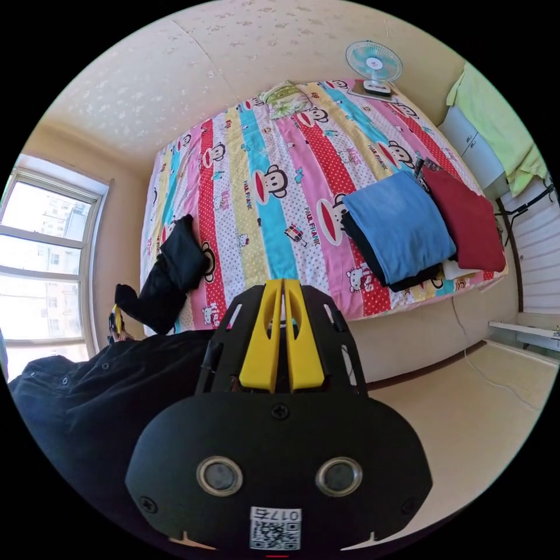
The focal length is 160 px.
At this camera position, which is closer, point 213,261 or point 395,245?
point 395,245

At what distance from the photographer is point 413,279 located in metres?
0.533

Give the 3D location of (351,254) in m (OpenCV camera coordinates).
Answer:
(0.332, -0.144, 0.679)

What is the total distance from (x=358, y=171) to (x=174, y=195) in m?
1.331

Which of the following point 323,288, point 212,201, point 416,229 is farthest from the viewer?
point 212,201

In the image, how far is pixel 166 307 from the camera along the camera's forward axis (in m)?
0.931

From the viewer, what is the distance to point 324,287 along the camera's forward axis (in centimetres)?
69.6

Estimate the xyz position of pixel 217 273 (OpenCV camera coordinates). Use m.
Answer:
(-0.325, -0.068, 0.860)

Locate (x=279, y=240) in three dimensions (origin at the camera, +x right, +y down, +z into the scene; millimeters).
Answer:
(12, -223, 780)

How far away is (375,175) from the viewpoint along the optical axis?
64.2cm

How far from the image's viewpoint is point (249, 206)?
33.17 inches

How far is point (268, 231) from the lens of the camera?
2.621ft

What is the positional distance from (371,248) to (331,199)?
34.3 cm

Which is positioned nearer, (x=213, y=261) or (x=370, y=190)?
(x=370, y=190)

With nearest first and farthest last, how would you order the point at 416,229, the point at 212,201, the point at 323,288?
the point at 416,229
the point at 323,288
the point at 212,201

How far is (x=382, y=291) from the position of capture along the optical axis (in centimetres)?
62.5

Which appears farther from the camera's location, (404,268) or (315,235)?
(315,235)

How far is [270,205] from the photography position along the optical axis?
2.655 feet

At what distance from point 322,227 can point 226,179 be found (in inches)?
27.99

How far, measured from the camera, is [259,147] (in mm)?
858

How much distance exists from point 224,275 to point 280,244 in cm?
33.9

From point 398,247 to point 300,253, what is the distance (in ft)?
1.392

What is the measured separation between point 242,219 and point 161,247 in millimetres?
668
